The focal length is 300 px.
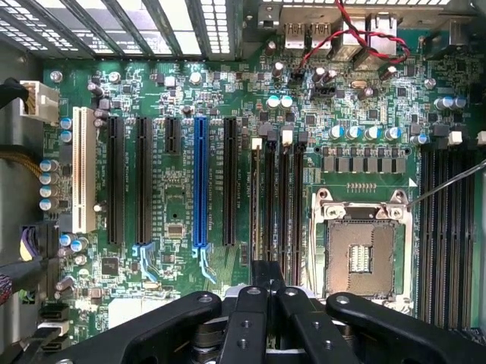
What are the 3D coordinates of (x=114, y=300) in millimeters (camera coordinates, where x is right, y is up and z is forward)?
(-93, -84, 216)

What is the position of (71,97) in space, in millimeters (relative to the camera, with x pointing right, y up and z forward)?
(-124, 64, 214)

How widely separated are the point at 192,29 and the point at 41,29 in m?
0.089

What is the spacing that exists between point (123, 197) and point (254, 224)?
96 millimetres

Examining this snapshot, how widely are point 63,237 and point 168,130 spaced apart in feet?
0.348

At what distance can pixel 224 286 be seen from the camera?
0.218 m

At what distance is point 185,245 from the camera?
21.8 cm

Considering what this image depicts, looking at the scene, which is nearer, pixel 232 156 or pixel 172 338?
pixel 172 338

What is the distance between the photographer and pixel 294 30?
199mm

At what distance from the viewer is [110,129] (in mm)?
206

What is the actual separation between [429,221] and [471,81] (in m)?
0.108

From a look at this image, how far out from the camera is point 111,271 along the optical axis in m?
0.217

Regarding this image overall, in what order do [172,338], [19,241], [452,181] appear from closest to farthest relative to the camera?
[172,338] → [452,181] → [19,241]

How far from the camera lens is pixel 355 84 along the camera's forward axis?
214 mm

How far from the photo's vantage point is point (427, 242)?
0.216 metres

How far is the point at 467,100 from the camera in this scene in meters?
0.218

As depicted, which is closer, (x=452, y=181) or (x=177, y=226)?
(x=452, y=181)

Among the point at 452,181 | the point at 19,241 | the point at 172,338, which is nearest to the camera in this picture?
the point at 172,338

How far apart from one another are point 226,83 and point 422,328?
186 mm

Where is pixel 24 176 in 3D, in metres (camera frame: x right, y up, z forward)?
(-0.151, 0.006, 0.204)

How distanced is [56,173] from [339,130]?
20.4 centimetres

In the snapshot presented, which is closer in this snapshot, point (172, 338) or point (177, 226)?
point (172, 338)

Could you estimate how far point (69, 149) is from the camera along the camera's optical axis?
0.687 feet
